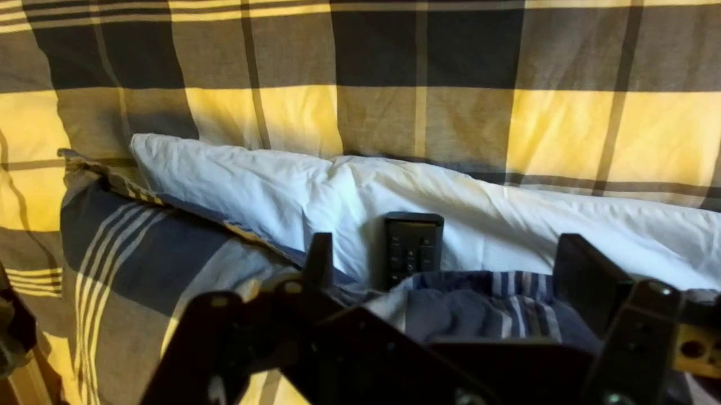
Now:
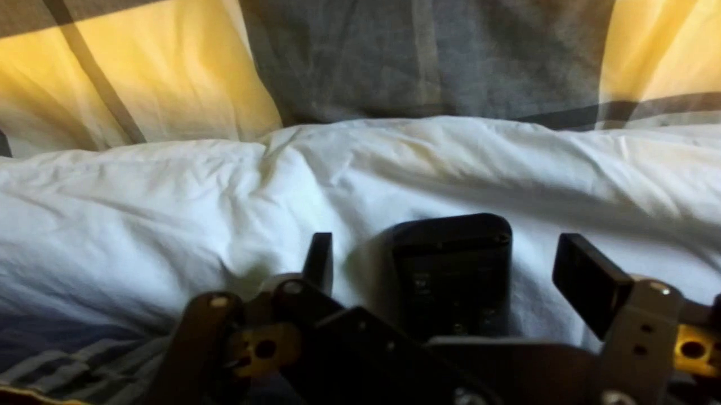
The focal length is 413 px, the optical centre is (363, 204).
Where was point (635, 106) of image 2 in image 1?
[523, 176]
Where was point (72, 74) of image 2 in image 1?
[248, 111]
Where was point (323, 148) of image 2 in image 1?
[361, 168]
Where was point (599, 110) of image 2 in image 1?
[506, 176]
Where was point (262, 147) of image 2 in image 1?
[330, 163]
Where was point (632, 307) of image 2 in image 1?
on the gripper
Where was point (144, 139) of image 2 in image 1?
[270, 148]
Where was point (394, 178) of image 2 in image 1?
[393, 189]
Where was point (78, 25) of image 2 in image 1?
[260, 89]
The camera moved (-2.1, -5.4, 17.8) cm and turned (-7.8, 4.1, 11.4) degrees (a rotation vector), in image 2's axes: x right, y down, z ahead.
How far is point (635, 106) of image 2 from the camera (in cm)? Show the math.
Same point in image 1: (523, 176)
Lens distortion: small
Without the rotation = (523, 176) rotated by (7.8, -4.1, -11.4) degrees = (479, 92)
Shift in x = 479 − 635 = -156 px
Pixels from centre = 479 − 363 = 116 px
Depth = (focal length × move right − pixels from centre × move ahead) ÷ shift = (413 × (-2.1) − 116 × 17.8) ÷ (-156) = (-867.3 − 2064.8) ÷ (-156) = -2932.1 ÷ (-156) = 18.8 cm
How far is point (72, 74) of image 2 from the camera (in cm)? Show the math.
Same point in image 1: (248, 111)
Lens distortion: small
Without the rotation = (248, 111) rotated by (7.8, -4.1, -11.4) degrees = (187, 77)
Shift in x = 187 − 72 = 115 px
Pixels from centre = 187 − 363 = -176 px
Depth = (focal length × move right − pixels from centre × move ahead) ÷ shift = (413 × (-2.1) − (-176) × 17.8) ÷ 115 = (-867.3 − (-3132.8)) ÷ 115 = 2265.5 ÷ 115 = 19.7 cm
